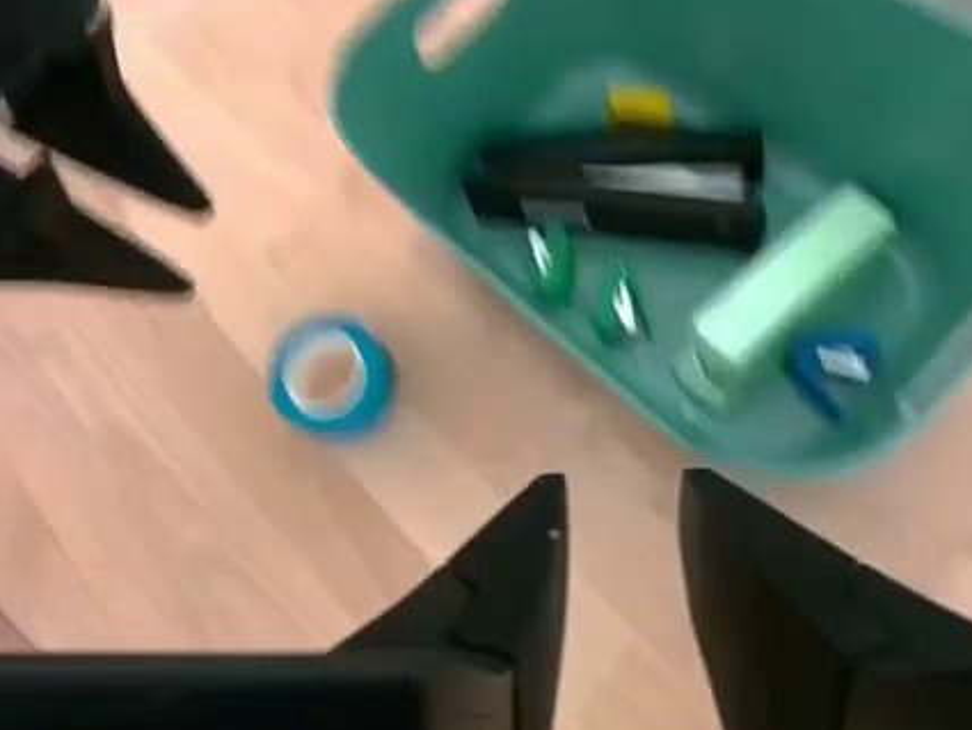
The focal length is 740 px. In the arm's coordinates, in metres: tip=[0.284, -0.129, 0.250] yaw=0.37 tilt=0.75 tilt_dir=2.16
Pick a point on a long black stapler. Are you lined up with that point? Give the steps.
Long black stapler: pixel (614, 186)
Going straight down, the gripper lands at: (683, 608)
Offset right in the image ≈ -0.021 m
Offset up in the image ≈ 0.201 m
Image right, in the arm's axes = (cos(yaw), sin(yaw)) = (cos(0.37), sin(0.37)) = (0.932, 0.362)
Image up, in the arm's axes = (-sin(yaw), cos(yaw)) = (-0.362, 0.932)
Move = offset right × image right + offset up × image up = -0.021 × (0.932, 0.362) + 0.201 × (-0.362, 0.932) = (-0.092, 0.180) m
New position = tip + move = (0.284, -0.129) + (-0.092, 0.180) = (0.192, 0.051) m
Distance to move = √((-0.092)² + 0.180²) = 0.202 m
Lined up (within 0.02 m)? 0.202 ≥ 0.02, so no
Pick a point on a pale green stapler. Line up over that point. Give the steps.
Pale green stapler: pixel (787, 278)
Going straight down, the gripper lands at: (683, 608)
Offset right in the image ≈ 0.057 m
Offset up in the image ≈ 0.135 m
Image right, in the arm's axes = (cos(yaw), sin(yaw)) = (cos(0.37), sin(0.37)) = (0.932, 0.362)
Image up, in the arm's axes = (-sin(yaw), cos(yaw)) = (-0.362, 0.932)
Move = offset right × image right + offset up × image up = 0.057 × (0.932, 0.362) + 0.135 × (-0.362, 0.932) = (0.004, 0.146) m
New position = tip + move = (0.284, -0.129) + (0.004, 0.146) = (0.288, 0.017) m
Distance to move = √(0.004² + 0.146²) = 0.146 m
Already lined up (within 0.02 m)? 0.146 ≥ 0.02, so no
